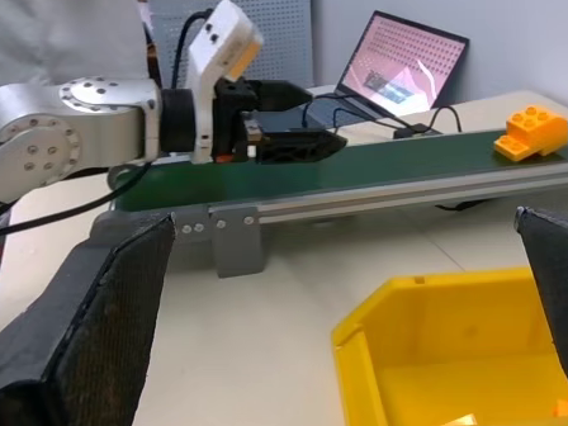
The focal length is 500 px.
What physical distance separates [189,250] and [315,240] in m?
0.120

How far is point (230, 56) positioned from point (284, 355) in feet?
0.721

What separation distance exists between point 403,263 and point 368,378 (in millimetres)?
172

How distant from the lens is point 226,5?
0.351m

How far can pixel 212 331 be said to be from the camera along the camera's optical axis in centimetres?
39.8

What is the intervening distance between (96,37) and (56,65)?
81 mm

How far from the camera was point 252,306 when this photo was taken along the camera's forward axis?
1.371ft

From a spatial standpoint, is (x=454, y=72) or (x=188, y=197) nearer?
(x=188, y=197)

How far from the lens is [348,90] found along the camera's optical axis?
1.187 m

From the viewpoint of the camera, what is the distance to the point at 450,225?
1.649 feet

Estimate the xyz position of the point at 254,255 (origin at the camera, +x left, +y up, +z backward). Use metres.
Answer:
(0.026, -0.037, -0.440)

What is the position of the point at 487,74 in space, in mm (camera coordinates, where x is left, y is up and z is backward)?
(-373, 254, -895)

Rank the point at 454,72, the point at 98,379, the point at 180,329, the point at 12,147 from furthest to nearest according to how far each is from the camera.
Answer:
1. the point at 454,72
2. the point at 180,329
3. the point at 12,147
4. the point at 98,379

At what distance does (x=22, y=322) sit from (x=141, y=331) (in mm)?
22

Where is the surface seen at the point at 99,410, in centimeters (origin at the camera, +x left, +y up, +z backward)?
(2.4, -2.6, -6.8)

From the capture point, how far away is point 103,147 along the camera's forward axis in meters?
0.346

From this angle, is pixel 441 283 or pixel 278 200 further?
pixel 278 200

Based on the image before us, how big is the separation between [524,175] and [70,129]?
1.250 feet

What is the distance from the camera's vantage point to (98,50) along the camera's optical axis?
0.809 m

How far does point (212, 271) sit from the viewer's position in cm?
45.4

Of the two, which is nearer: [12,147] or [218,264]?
[12,147]

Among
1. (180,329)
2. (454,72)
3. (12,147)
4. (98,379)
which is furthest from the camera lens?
(454,72)

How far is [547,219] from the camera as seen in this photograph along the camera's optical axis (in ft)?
0.305
